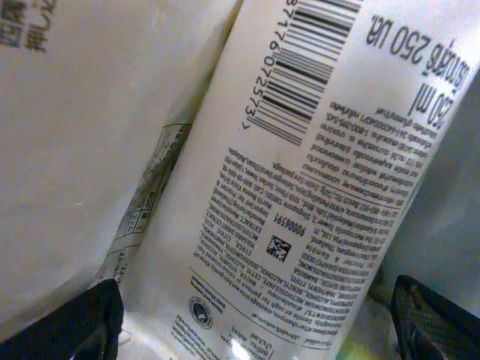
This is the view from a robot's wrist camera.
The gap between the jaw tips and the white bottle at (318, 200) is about 4 centimetres.
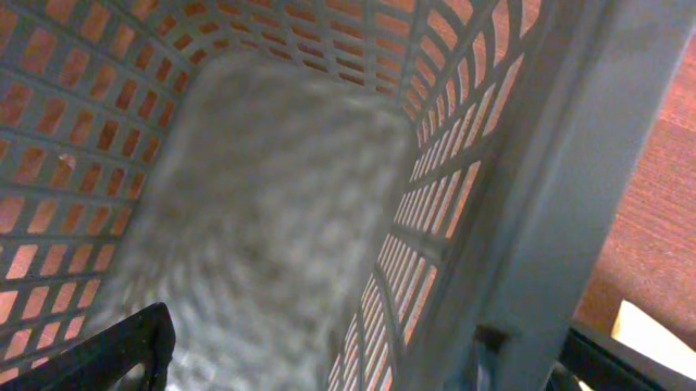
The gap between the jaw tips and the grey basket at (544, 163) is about 6 centimetres.
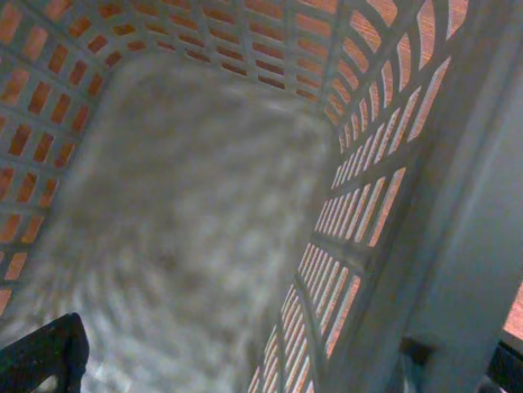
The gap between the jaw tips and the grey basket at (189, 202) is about 21 centimetres.
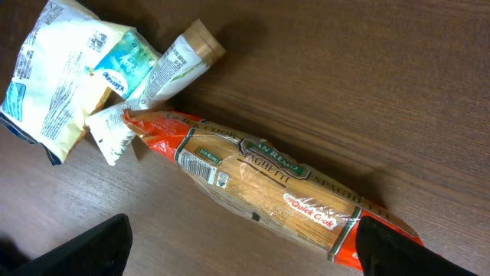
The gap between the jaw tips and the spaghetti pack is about 14 centimetres.
